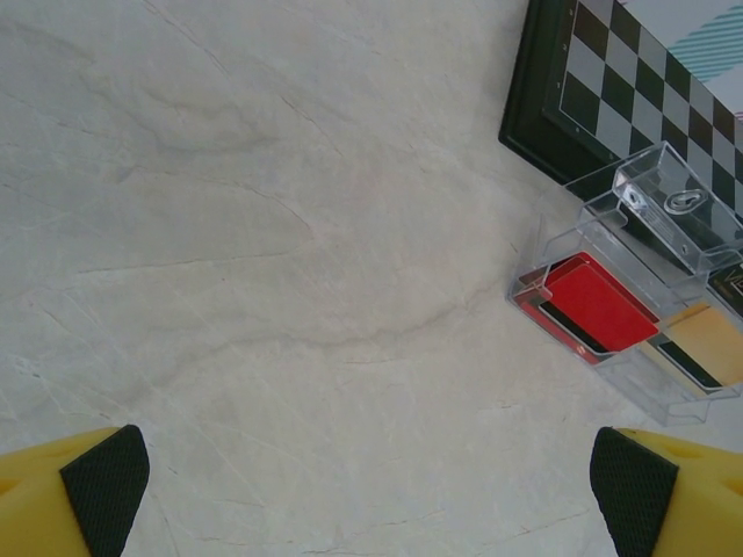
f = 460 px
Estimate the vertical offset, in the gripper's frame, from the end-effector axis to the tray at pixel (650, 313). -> 8.8 cm down
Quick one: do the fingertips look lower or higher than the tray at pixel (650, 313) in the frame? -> lower
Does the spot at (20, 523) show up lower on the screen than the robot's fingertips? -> yes
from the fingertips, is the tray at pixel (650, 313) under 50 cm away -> yes
